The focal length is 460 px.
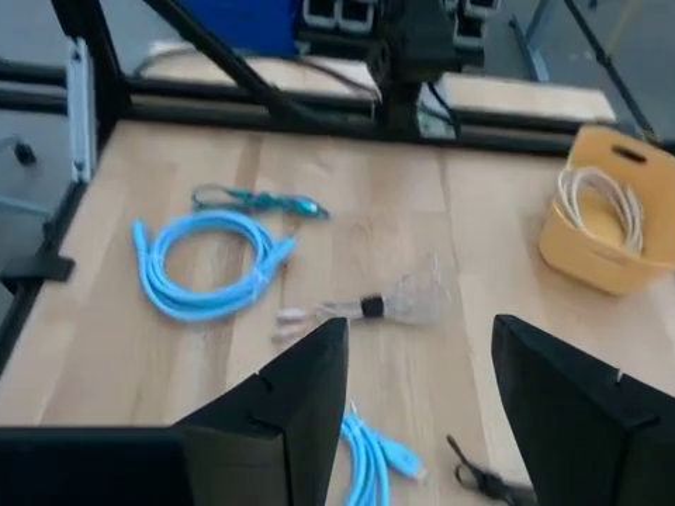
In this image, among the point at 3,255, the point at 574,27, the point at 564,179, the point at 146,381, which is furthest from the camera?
the point at 574,27

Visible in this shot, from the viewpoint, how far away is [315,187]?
0.567m

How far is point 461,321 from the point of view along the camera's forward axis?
471mm

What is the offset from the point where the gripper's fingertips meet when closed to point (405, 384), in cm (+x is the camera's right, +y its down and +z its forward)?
(4.5, 10.5, 31.9)

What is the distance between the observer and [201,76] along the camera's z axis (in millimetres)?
658

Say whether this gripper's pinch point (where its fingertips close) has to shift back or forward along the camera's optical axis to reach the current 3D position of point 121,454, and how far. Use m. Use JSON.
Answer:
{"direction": "back", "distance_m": 0.071}

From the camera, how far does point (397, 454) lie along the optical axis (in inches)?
14.79

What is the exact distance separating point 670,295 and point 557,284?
0.143 metres

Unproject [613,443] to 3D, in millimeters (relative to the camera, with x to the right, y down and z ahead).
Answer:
(37, 26, 58)

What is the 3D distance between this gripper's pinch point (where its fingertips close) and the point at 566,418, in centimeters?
4.2

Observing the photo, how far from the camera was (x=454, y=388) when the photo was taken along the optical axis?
0.427 meters

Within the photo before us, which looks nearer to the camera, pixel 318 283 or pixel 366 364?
pixel 366 364

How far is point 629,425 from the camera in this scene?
5.5cm

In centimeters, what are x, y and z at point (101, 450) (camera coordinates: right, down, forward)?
(-1.8, 1.5, 3.7)

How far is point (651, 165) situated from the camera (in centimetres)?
54.8

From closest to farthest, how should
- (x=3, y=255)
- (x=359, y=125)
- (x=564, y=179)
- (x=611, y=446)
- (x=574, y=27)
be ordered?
(x=611, y=446), (x=564, y=179), (x=359, y=125), (x=3, y=255), (x=574, y=27)

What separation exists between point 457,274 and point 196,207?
305mm

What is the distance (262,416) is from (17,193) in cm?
181.3

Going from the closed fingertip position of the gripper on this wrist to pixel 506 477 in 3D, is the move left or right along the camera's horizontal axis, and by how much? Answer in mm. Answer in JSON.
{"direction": "right", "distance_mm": 128}

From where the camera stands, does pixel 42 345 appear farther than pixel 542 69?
No

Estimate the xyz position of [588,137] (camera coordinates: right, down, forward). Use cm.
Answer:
(32.1, -14.8, 55.8)

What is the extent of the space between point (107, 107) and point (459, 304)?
19.13 inches

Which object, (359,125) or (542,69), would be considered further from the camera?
(542,69)

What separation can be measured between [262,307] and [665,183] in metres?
0.525

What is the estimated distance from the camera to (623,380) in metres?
0.068

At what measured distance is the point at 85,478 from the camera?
0.038 meters

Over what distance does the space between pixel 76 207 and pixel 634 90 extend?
9.376ft
